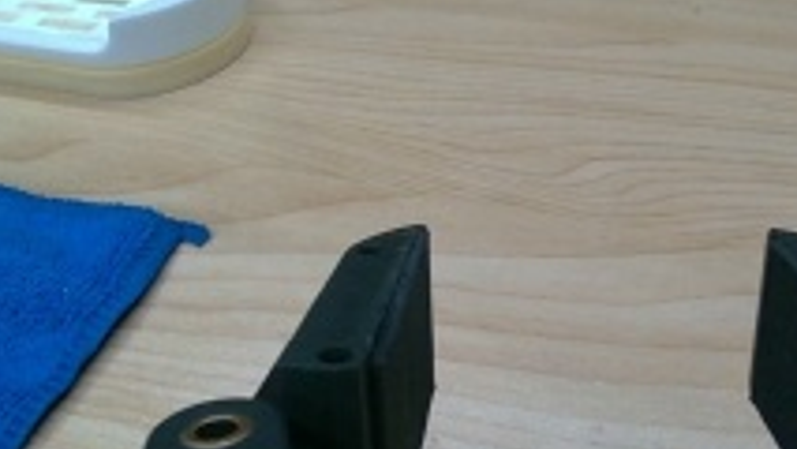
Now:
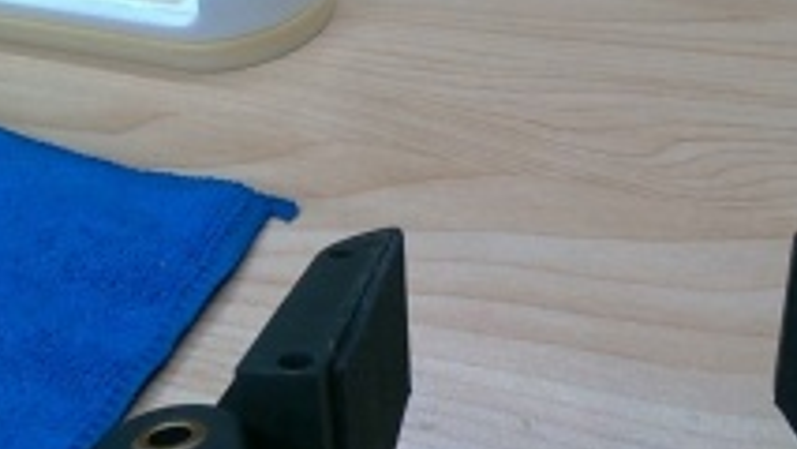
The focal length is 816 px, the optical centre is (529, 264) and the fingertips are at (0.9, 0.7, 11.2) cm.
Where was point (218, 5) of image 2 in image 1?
[130, 31]
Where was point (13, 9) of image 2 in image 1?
out of view
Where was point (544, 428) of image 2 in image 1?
[451, 443]
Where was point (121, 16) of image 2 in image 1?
[30, 43]
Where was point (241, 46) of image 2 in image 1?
[154, 72]
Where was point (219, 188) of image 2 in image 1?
[128, 214]
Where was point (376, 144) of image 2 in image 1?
[290, 168]
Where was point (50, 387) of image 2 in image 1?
out of view
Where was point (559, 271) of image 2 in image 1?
[469, 289]
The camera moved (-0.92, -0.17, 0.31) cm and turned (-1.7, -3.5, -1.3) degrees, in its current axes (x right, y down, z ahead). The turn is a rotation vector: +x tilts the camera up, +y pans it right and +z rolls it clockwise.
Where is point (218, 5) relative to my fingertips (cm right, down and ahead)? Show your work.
Match in image 1: (130, 31)
Lens distortion: small
With the camera's turn undone = (130, 31) rotated by (1.7, 3.5, 1.3) degrees = (192, 3)
Shift in x = 192 - 218 = -26 px
Pixels from centre = 192 - 529 = -337 px
Depth = (focal length × move right - pixels from centre × move ahead) / shift = (816 × (-0.92) - (-337) × 0.31) / (-26) = (-750.72 - (-104.47)) / (-26) = -646.25 / (-26) = 24.9 cm
Right of the camera = (x - centre x) × depth / focal length = (218 - 529) × 24.9 / 816 = -9.5 cm
Down from the camera = (y - centre y) × depth / focal length = (5 - 264) × 24.9 / 816 = -7.9 cm
Offset = (right, down, depth) - fingertips = (-9.5, -7.9, 24.9) - (0.9, 0.7, 11.2) = (-10.4, -8.6, 13.7) cm
Would the fingertips close on that exact spot? no
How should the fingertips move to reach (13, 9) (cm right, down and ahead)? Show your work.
Match in image 1: out of view, so can't triangulate
Estimated depth ≈ 26.8 cm
Right of the camera ≈ -17.2 cm
Down from the camera ≈ -8.5 cm
Offset = (right, down, depth) - fingertips = (-17.2, -8.5, 26.8) - (0.9, 0.7, 11.2) = (-18.1, -9.2, 15.6) cm
Would the fingertips close on that exact spot? no
